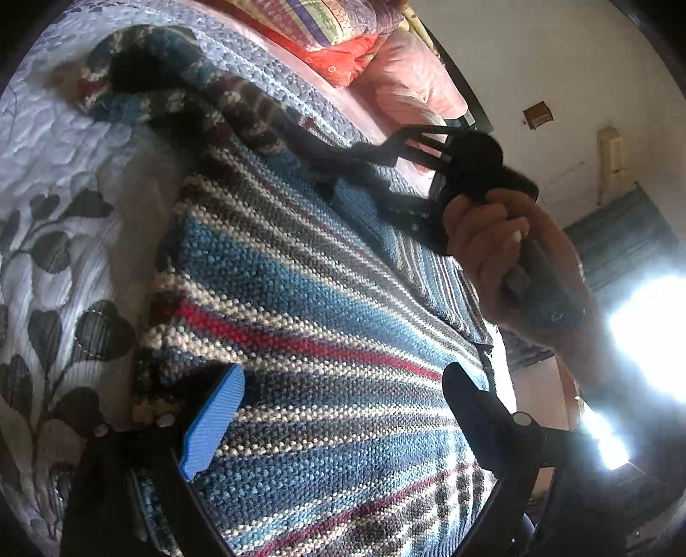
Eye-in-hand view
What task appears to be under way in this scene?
Handling or folding a knitted garment.

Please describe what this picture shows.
A striped knitted garment lies on a bed with a quilted cover, while a hand holds a dark gripper device above it and colourful pillows sit in the background.

I want to know how far the striped knit sweater at pixel (300, 300) is from the camera. (Unit: centimetres) Reply in plain English.
In this image, the depth of the striped knit sweater at pixel (300, 300) is roughly 16 cm.

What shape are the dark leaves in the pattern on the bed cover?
The leaves are roughly heart-shaped.

depth of the surface at (251, 455)
(Unit: centimetres) Reply in plain English.
The surface at (251, 455) sits 10 cm from the camera.

